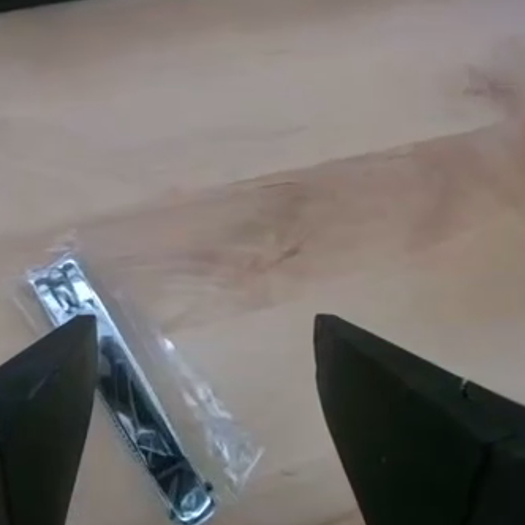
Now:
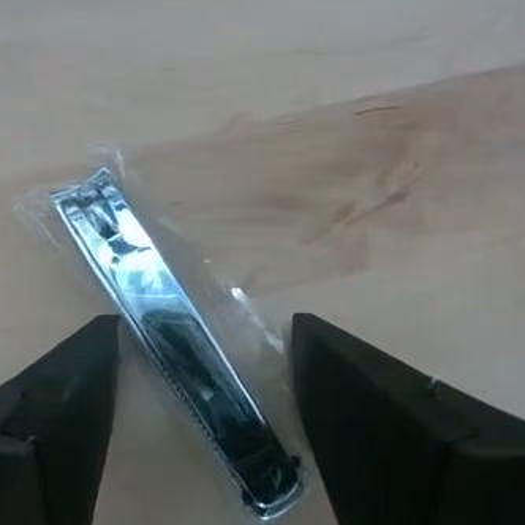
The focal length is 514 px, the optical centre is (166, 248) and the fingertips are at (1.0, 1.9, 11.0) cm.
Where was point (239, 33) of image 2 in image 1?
[171, 124]
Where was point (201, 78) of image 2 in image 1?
[142, 159]
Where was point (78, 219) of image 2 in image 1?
[47, 295]
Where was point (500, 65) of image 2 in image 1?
[362, 153]
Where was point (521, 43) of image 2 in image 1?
[379, 136]
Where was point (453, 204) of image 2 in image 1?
[332, 257]
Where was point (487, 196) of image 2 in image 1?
[358, 251]
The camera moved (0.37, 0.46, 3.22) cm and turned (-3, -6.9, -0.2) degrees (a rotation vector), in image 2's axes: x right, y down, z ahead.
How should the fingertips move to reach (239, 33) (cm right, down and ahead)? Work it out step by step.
Same point in image 1: (171, 124)
Lens distortion: small
Corrected for the turn = (171, 124) rotated by (3, 6.9, 0.2) degrees = (234, 94)
Disparity in y = 94 - 33 = 61 px
Pixels from centre = 94 - 248 = -154 px
Depth = (focal length · move down - pixels from centre · move ahead) / disparity = (514 · 0.46 - (-154) · 3.22) / 61 = (236.44 - (-495.88)) / 61 = 732.32 / 61 = 12.0 cm
Right of the camera = (x - centre x) · depth / focal length = (239 - 166) · 12.0 / 514 = 1.7 cm
Down from the camera = (y - centre y) · depth / focal length = (33 - 248) · 12.0 / 514 = -5.0 cm
From the fingertips = (right, down, depth) - fingertips = (1.7, -5.0, 12.0) - (1.0, 1.9, 11.0) = (0.7, -6.9, 1.0) cm
If I closed now, would that point be between the fingertips? no
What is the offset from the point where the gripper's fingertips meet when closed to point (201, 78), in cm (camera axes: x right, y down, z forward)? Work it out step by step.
Same point in image 1: (142, 159)
Lens distortion: small
Corrected for the turn = (142, 159) rotated by (3, 6.9, 0.2) degrees = (204, 131)
Disparity in y = 131 - 78 = 53 px
Pixels from centre = 131 - 248 = -117 px
Depth = (focal length · move down - pixels from centre · move ahead) / disparity = (514 · 0.46 - (-117) · 3.22) / 53 = (236.44 - (-376.74)) / 53 = 613.18 / 53 = 11.6 cm
Right of the camera = (x - centre x) · depth / focal length = (201 - 166) · 11.6 / 514 = 0.8 cm
Down from the camera = (y - centre y) · depth / focal length = (78 - 248) · 11.6 / 514 = -3.8 cm
From the fingertips = (right, down, depth) - fingertips = (0.8, -3.8, 11.6) - (1.0, 1.9, 11.0) = (-0.2, -5.7, 0.6) cm
If I closed now, would that point be between the fingertips? no
